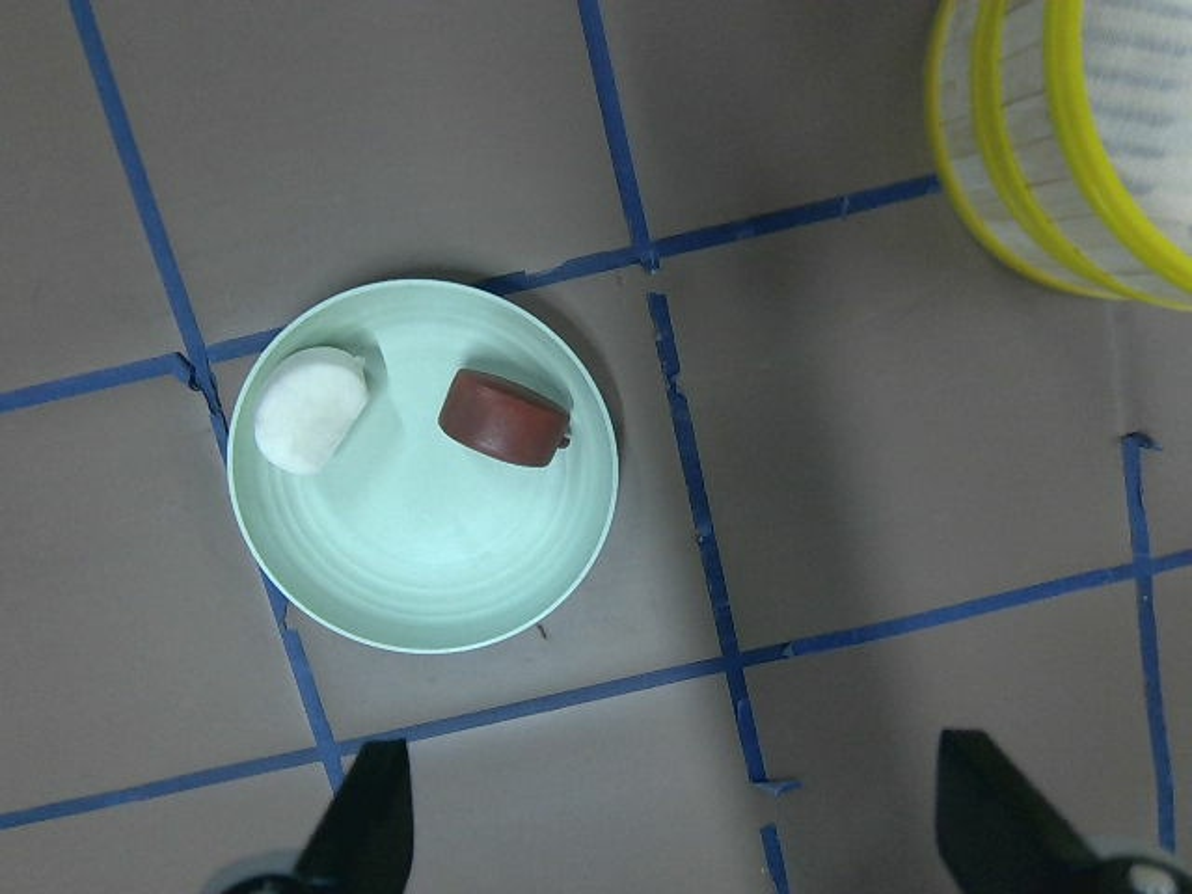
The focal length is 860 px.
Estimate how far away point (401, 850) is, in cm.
14.1
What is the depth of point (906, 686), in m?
0.495
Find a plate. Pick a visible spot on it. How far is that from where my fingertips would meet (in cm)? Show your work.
Where the fingertips would meet: pixel (667, 759), depth ≈ 16.0 cm
Plate: pixel (423, 544), depth ≈ 45.7 cm
Ahead = object depth - fingertip depth = 45.7 - 16.0 = 29.7 cm
Right of the fingertips ≈ -10.8 cm
Down from the fingertips ≈ -0.6 cm
Total distance = √(ahead² + right² + down²) = √(29.7² + (-10.8)² + (-0.6)²) = 31.6 cm
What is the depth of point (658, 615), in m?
0.479
